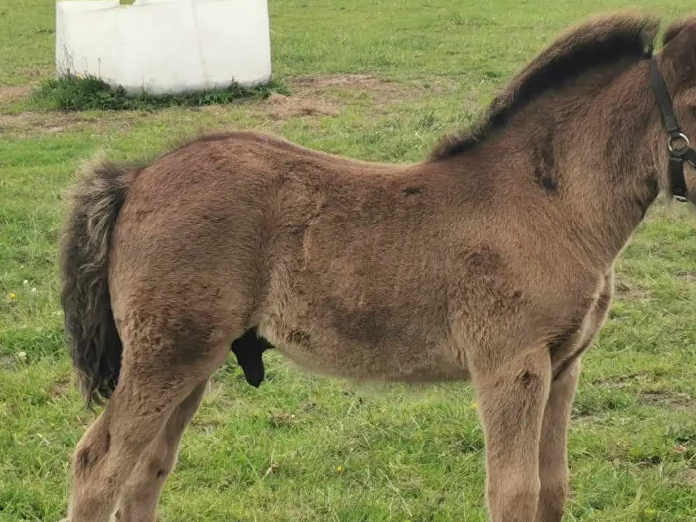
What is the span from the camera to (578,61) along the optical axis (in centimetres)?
368

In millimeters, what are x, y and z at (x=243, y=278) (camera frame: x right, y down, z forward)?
(-285, 49, 3556)

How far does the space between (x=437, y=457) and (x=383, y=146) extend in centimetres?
446

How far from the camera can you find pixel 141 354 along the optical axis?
3.53 meters

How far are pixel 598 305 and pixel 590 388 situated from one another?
193cm

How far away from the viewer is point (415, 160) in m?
8.71

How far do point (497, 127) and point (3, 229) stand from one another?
466cm

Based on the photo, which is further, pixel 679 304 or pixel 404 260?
pixel 679 304

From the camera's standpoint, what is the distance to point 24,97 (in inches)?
476

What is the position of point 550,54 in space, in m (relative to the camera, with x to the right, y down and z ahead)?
(0.58, -0.59, 3.68)

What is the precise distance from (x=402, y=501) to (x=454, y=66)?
8392 millimetres

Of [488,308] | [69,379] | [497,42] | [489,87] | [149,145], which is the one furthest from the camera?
[497,42]

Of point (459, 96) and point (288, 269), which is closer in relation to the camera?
point (288, 269)

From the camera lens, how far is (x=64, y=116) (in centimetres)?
1120

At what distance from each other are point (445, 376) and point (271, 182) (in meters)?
0.74

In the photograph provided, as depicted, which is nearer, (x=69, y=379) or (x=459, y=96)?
(x=69, y=379)

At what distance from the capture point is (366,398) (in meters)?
5.50

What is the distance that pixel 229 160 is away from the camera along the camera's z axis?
3.68 m

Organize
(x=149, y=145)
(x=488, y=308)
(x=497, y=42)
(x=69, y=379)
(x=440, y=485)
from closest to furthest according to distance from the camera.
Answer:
(x=488, y=308) < (x=440, y=485) < (x=69, y=379) < (x=149, y=145) < (x=497, y=42)

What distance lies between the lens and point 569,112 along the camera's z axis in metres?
3.67

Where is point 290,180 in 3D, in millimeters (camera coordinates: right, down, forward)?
(-162, -229, 3676)

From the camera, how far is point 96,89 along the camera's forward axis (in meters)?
11.6

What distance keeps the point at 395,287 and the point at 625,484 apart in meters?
1.61
